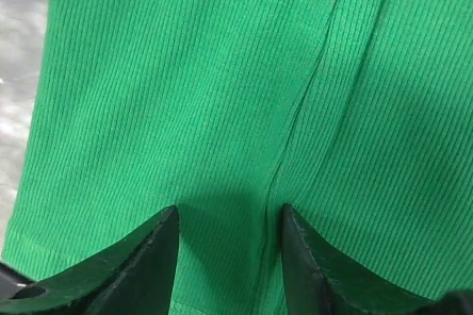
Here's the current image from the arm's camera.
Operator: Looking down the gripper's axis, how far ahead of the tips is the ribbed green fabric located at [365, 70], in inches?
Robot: Around 0.9 inches forward.
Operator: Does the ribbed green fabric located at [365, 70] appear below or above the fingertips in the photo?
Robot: In the photo, the ribbed green fabric located at [365, 70] is above the fingertips.
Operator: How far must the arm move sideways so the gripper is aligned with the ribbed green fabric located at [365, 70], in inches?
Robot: About 1.7 inches right, I think.
